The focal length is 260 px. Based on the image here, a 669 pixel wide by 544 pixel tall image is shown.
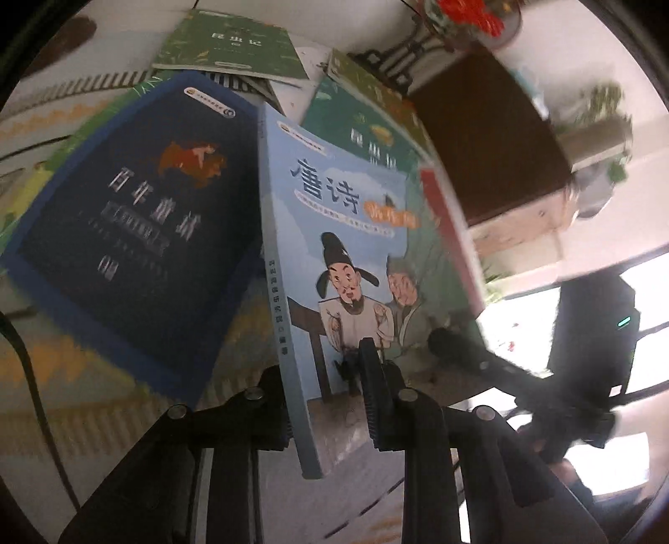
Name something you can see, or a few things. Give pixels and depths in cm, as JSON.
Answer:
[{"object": "dark-blue book", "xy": [134, 226], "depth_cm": 12.2}]

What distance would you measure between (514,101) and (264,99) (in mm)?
432

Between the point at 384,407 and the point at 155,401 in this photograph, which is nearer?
the point at 384,407

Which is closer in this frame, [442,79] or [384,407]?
[384,407]

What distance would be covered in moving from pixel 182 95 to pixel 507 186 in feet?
1.602

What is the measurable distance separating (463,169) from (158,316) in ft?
1.704

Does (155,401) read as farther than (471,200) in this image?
No

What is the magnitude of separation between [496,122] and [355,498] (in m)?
0.592

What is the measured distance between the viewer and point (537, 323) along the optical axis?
1.294m

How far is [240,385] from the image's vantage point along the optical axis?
0.149 m

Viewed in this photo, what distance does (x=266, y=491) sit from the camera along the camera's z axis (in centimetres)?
13.4

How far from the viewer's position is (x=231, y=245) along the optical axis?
15.9 centimetres

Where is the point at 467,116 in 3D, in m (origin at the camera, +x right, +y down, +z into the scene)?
(0.270, -0.322, 0.387)

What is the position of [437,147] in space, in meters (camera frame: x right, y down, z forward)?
(0.222, -0.275, 0.457)

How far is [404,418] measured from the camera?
0.070 meters

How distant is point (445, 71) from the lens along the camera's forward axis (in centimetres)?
39.2

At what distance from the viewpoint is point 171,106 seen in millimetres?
147

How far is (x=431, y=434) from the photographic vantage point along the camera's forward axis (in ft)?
0.187
